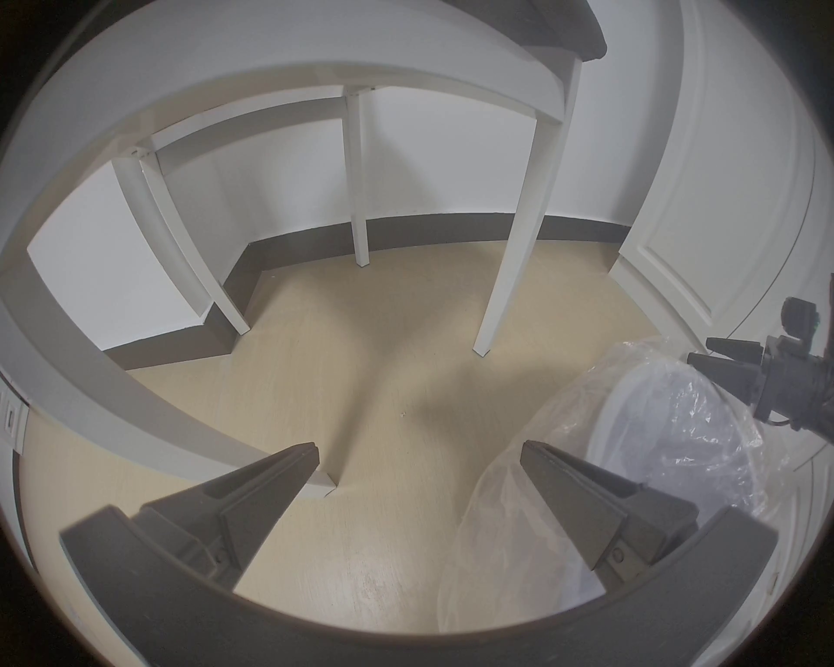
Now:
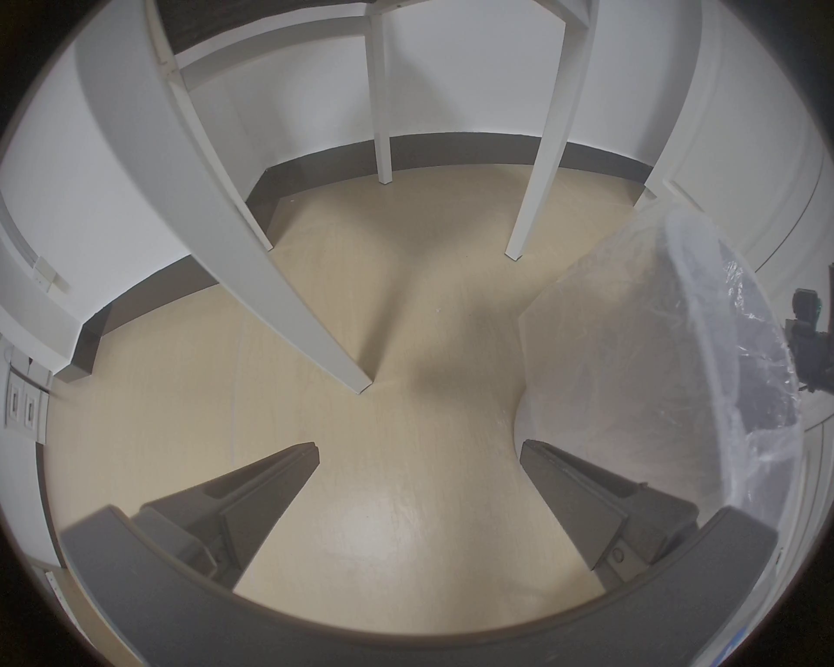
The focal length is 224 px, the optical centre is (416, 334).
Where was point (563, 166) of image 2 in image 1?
[540, 238]
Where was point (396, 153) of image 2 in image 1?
[373, 236]
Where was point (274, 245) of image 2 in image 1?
[251, 327]
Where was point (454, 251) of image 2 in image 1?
[422, 348]
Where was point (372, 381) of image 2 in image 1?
[335, 485]
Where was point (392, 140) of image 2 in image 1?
[369, 222]
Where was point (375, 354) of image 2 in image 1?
[339, 458]
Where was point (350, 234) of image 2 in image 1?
[323, 323]
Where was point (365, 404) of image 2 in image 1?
[329, 506]
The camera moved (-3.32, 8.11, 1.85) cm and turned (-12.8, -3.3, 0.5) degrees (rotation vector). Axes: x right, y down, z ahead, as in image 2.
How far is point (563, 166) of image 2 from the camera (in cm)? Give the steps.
Same point in image 1: (540, 238)
Lens distortion: too large to triangulate
Estimated depth ≈ 55.2 cm
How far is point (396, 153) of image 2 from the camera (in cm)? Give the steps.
Same point in image 1: (373, 236)
Lens distortion: too large to triangulate
Estimated depth ≈ 48.0 cm
